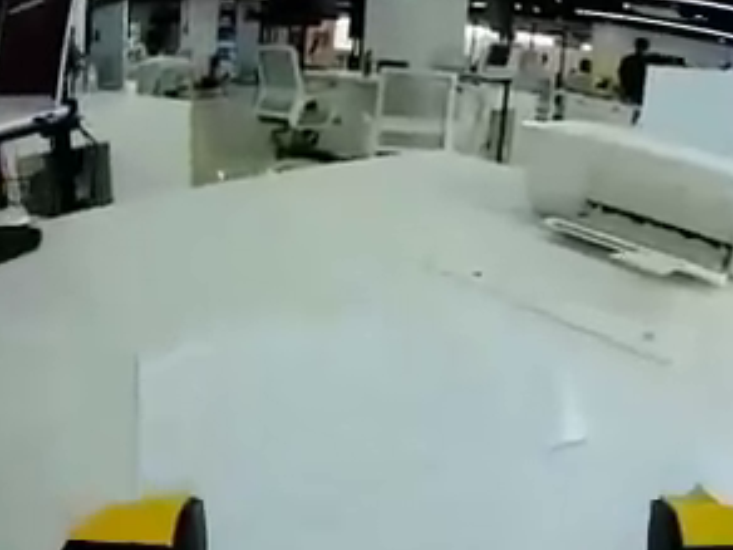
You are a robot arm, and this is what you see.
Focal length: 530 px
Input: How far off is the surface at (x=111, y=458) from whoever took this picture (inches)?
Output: 12.4 inches.
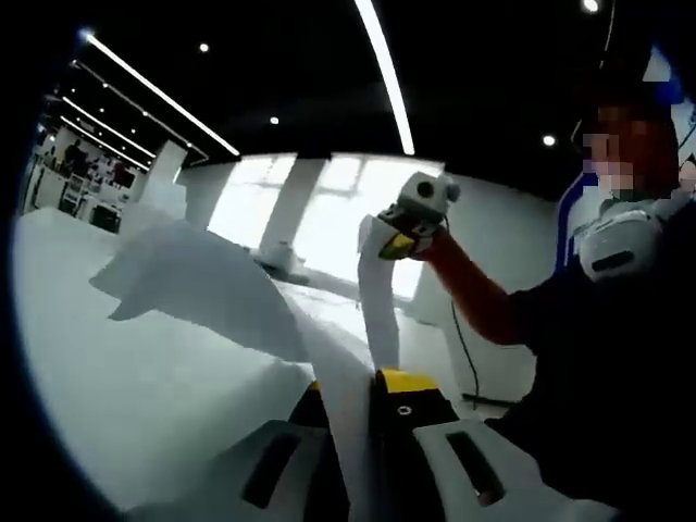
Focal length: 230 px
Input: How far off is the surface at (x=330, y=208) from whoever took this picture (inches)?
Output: 118.5 inches.
